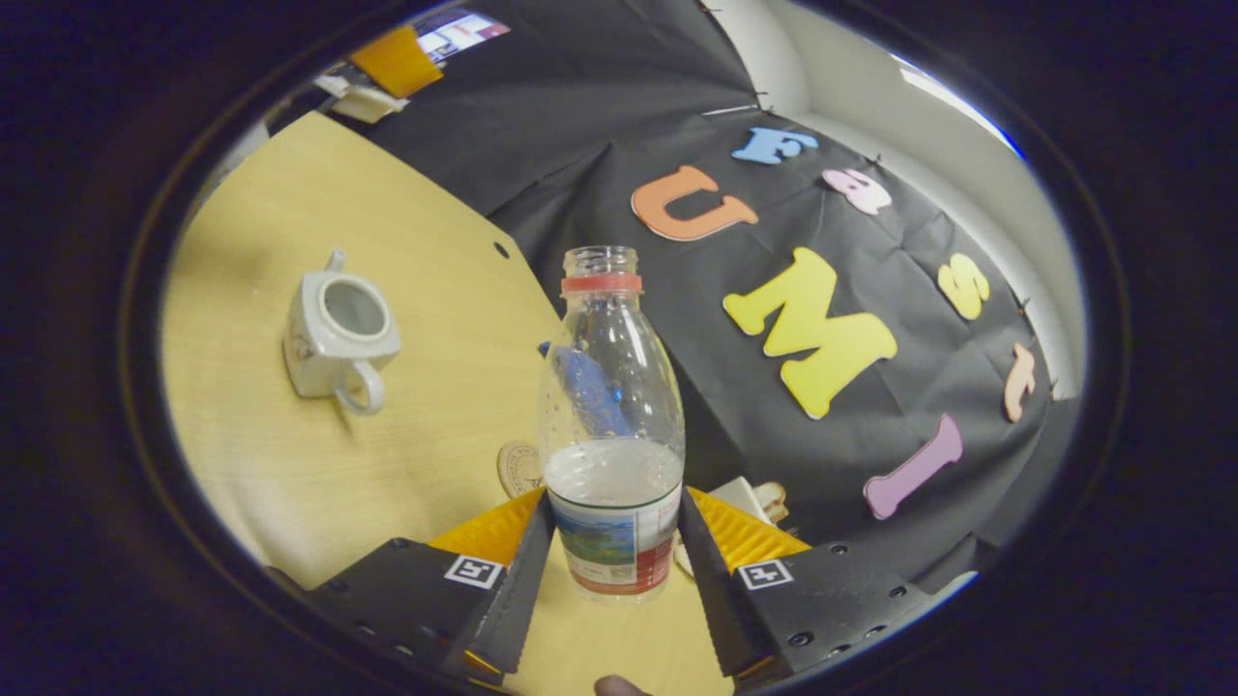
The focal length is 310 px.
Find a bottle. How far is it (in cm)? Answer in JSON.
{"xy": [612, 407], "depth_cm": 10.3}
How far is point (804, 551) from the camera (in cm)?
6.3
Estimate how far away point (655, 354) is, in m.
0.113
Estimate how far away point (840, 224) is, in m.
0.679
